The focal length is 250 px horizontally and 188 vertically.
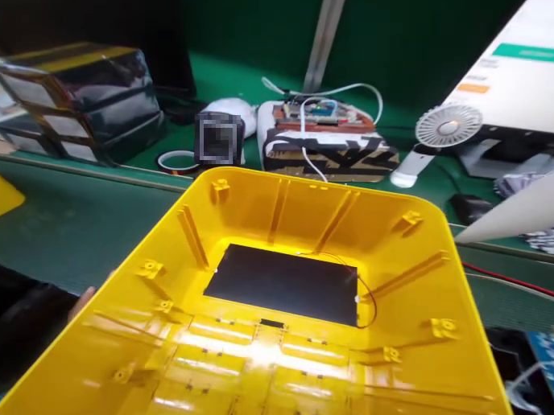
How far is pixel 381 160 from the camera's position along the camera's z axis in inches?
18.82

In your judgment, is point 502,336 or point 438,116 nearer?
point 502,336

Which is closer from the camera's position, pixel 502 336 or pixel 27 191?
pixel 502 336

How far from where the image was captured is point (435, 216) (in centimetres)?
24.3

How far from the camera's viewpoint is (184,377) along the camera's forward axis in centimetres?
23.7

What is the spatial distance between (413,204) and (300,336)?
0.749 feet

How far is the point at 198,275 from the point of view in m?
0.333

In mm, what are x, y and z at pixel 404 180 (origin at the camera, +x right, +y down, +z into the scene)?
(260, -71, 534)

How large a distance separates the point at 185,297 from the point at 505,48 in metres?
0.668

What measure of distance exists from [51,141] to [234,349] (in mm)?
552

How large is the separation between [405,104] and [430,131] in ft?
3.228

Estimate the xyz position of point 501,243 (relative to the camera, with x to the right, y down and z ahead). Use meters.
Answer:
(0.378, 0.081, 0.438)

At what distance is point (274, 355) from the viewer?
0.263 meters

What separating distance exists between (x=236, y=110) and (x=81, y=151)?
0.322 metres

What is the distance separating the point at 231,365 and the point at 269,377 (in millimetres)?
42

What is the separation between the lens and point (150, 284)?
0.635ft

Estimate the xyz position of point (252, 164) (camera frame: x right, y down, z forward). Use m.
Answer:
(-0.065, -0.143, 0.659)

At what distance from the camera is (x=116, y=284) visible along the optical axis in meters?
0.160

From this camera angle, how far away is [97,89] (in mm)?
401

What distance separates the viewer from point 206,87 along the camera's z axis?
27.94 inches
